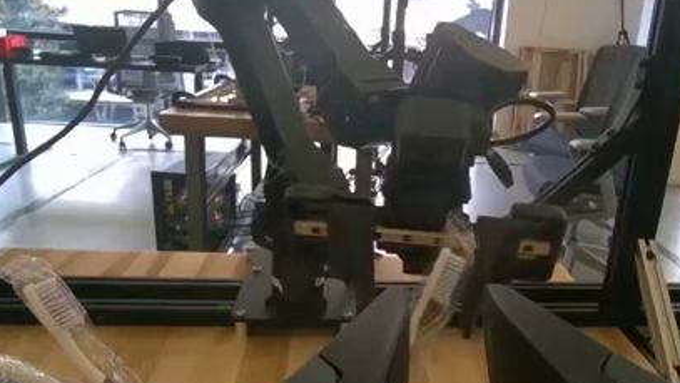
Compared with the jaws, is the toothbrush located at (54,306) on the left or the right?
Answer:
Left.
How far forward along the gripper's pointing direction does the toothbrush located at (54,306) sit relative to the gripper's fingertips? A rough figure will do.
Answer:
0.15 m.
